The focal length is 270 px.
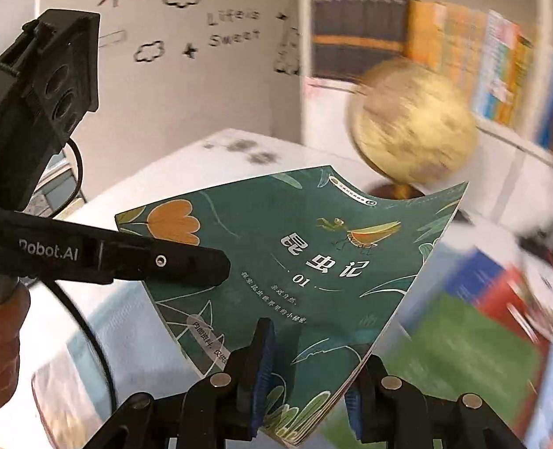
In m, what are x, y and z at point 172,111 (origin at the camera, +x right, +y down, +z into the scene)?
(-0.623, -0.680, 1.438)

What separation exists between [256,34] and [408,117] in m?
1.803

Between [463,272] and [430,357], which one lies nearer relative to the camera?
[430,357]

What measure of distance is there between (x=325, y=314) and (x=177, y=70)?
5.446 ft

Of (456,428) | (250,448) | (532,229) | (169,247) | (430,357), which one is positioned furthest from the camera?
(532,229)

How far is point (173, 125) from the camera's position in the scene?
1.486 m

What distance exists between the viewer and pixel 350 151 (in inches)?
24.11

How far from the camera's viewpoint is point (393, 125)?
313 mm

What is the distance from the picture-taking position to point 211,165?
65.2 cm

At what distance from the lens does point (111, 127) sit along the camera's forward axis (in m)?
1.208

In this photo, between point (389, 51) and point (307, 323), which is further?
point (389, 51)

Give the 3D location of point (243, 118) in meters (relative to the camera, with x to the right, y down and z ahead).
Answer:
(-0.252, -0.772, 1.872)

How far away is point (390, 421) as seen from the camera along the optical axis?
5.5cm

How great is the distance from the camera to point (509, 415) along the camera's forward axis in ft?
0.448

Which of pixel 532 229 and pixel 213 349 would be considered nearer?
pixel 213 349

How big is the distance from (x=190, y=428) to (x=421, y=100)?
0.370 m

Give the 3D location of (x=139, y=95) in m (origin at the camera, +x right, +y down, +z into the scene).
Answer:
(-0.760, -0.728, 1.243)

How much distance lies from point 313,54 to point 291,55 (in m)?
1.670

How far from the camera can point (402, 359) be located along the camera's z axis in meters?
0.228

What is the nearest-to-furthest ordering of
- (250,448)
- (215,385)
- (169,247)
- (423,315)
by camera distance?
1. (215,385)
2. (169,247)
3. (250,448)
4. (423,315)

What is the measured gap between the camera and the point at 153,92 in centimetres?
129.4

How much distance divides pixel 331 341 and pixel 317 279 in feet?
0.122

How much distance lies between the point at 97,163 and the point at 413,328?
1569mm
